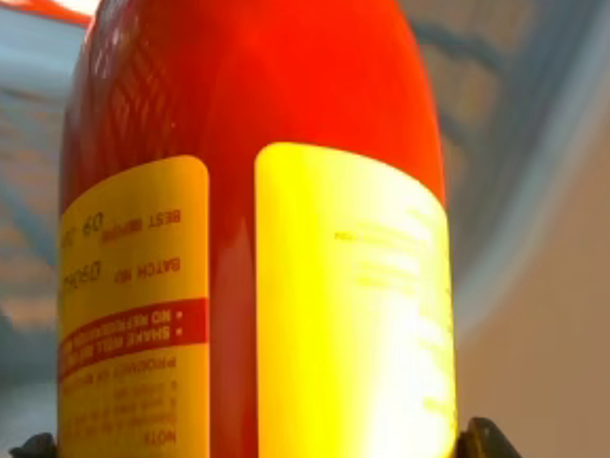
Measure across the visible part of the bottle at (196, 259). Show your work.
Physical span ~ 5.3 cm
Endpoints: (60, 262), (446, 255)
Span in pixels = sqrt((446 - 60)**2 + (262 - 255)**2) = 386 px
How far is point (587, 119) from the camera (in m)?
0.292
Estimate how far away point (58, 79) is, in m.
0.380
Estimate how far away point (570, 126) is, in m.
0.287
